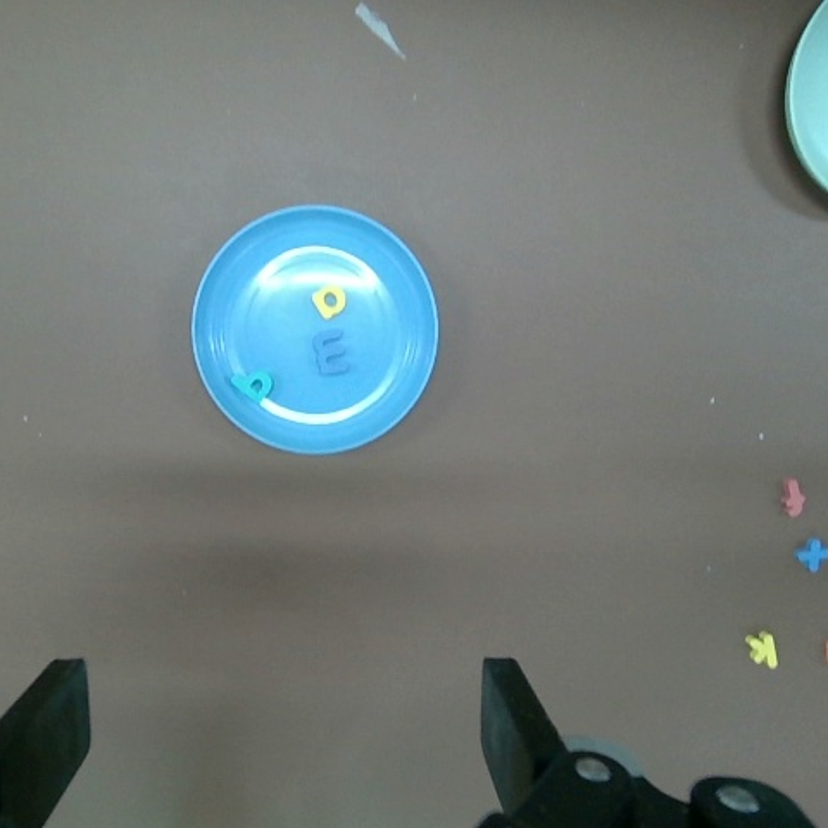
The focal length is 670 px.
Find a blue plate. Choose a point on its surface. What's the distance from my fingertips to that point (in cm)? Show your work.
Where the fingertips would meet: at (287, 674), depth: about 16.4 cm
Blue plate: at (314, 332), depth: about 55.4 cm
Forward = object depth - fingertip depth = 55.4 - 16.4 = 39.0 cm
Right of the fingertips: about -0.2 cm
Down from the fingertips: about -13.6 cm
Distance = sqrt(forward^2 + right^2 + down^2) = sqrt(39.0^2 + (-0.2)^2 + (-13.6)^2) = 41.3 cm
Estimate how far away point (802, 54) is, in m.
0.518
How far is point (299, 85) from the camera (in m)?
0.531
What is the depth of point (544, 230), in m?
0.555
